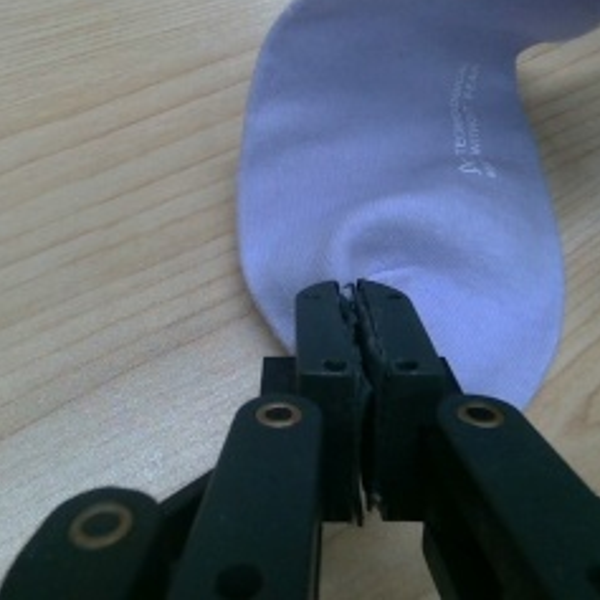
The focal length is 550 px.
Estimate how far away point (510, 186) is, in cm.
12.7
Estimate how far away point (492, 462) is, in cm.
6.2
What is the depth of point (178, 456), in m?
0.111
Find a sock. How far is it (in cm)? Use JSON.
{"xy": [393, 191], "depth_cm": 11.9}
